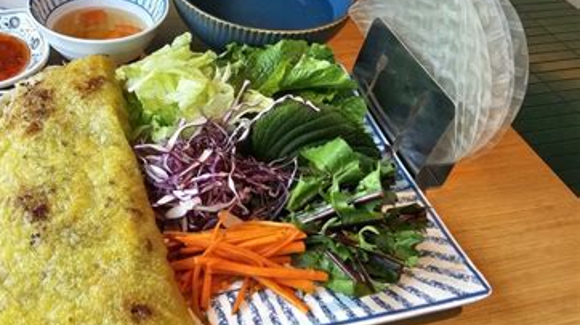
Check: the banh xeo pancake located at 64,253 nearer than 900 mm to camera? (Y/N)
Y
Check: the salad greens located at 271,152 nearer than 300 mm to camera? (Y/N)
N
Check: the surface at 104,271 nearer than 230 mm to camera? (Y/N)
N
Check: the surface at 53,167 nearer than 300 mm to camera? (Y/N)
N
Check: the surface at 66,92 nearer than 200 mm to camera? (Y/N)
N
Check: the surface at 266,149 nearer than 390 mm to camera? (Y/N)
N
